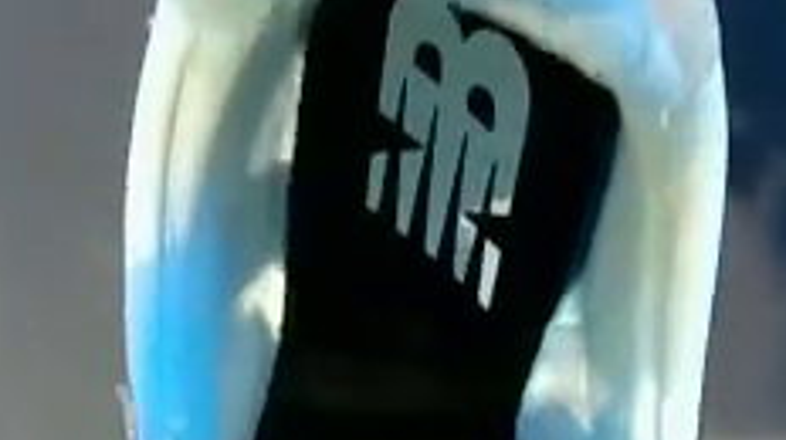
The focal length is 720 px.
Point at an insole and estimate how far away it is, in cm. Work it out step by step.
Pixel: (448, 177)
Edges: (287, 247), (565, 287)
Size in pixels = √((565 - 287)² + (287 - 247)²) = 281 px
Actual size ≈ 5.5 cm
Distance = focal length · actual size / size in pixels = 720 · 5.5 / 281 = 14.1 cm
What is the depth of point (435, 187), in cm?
13.5
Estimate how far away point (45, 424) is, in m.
0.227
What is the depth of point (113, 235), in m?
0.195
